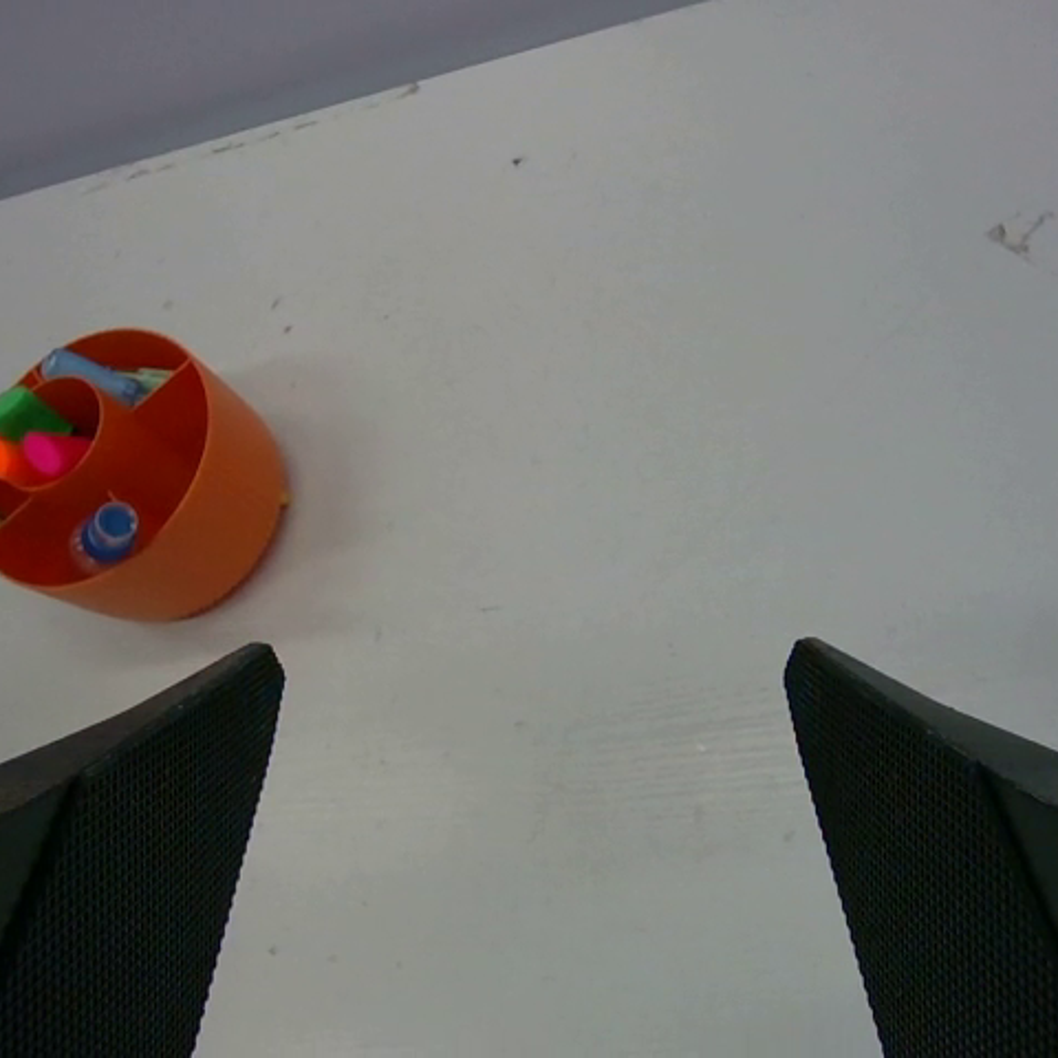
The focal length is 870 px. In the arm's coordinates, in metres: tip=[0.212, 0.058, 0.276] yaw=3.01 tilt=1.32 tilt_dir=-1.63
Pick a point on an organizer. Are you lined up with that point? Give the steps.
Organizer: at (201, 486)
Going straight down, the gripper lands at: (703, 829)
Offset right in the image: about -0.221 m
Offset up in the image: about 0.156 m
Image right, in the arm's axes = (cos(yaw), sin(yaw)) = (cos(3.01), sin(3.01)) = (-0.991, 0.131)
Image up, in the arm's axes = (-sin(yaw), cos(yaw)) = (-0.131, -0.991)
Move = offset right * image right + offset up * image up = -0.221 * (-0.991, 0.131) + 0.156 * (-0.131, -0.991) = (0.199, -0.184) m
New position = tip + move = (0.212, 0.058) + (0.199, -0.184) = (0.411, -0.126) m
Length of the move = sqrt(0.199^2 + (-0.184)^2) = 0.271 m
Lined up (within 0.02 m)? 0.271 >= 0.02, so no
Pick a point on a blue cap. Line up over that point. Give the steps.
Blue cap: at (109, 534)
Going straight down, the gripper lands at: (703, 829)
Offset right in the image: about -0.245 m
Offset up in the image: about 0.121 m
Image right, in the arm's axes = (cos(yaw), sin(yaw)) = (cos(3.01), sin(3.01)) = (-0.991, 0.131)
Image up, in the arm's axes = (-sin(yaw), cos(yaw)) = (-0.131, -0.991)
Move = offset right * image right + offset up * image up = -0.245 * (-0.991, 0.131) + 0.121 * (-0.131, -0.991) = (0.227, -0.152) m
New position = tip + move = (0.212, 0.058) + (0.227, -0.152) = (0.439, -0.094) m
Length of the move = sqrt(0.227^2 + (-0.152)^2) = 0.273 m
Lined up already (within 0.02 m)? 0.273 >= 0.02, so no
